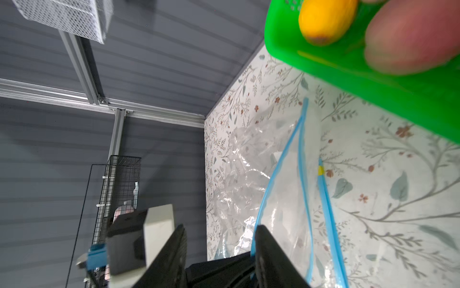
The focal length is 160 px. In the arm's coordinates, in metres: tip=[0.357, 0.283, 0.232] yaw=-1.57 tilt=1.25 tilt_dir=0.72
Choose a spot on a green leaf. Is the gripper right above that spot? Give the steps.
Green leaf: at (400, 188)
Spot straight below the gripper: (391, 219)
Error right in the picture ~ 0.016 m
Error up in the picture ~ 0.030 m
Picture right, in the arm's axes = (cos(yaw), sin(yaw)) = (cos(-1.57), sin(-1.57)) = (0.001, -1.000)
Picture up, in the arm's axes = (-sin(yaw), cos(yaw)) = (1.000, 0.001)
Move = error right * picture right + error up * picture up = 0.016 * (0.001, -1.000) + 0.030 * (1.000, 0.001) = (0.030, -0.016) m
Target = tip + move = (0.357, 0.283) + (0.030, -0.016) = (0.387, 0.267) m
Distance to move = sqrt(0.030**2 + (-0.016)**2) = 0.034 m
Lined up (within 0.02 m)? 0.034 >= 0.02, so no
